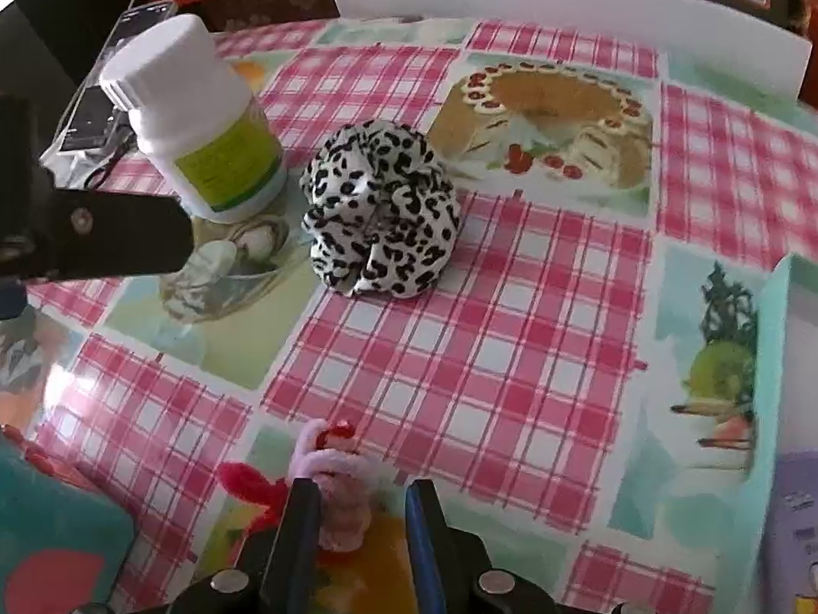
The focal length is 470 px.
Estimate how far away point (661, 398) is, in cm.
13.3
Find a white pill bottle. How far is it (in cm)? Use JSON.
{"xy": [196, 120], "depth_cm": 16.7}
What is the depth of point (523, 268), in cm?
17.0
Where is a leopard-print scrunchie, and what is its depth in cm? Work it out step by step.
Pixel: (379, 220)
Edges: (307, 210), (461, 210)
Size in the image = 461 - 307 = 154 px
Actual size ≈ 5.7 cm
Distance from the camera = focal length · actual size / size in the image = 470 · 5.7 / 154 = 17.4 cm
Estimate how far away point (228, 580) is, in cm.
7.5
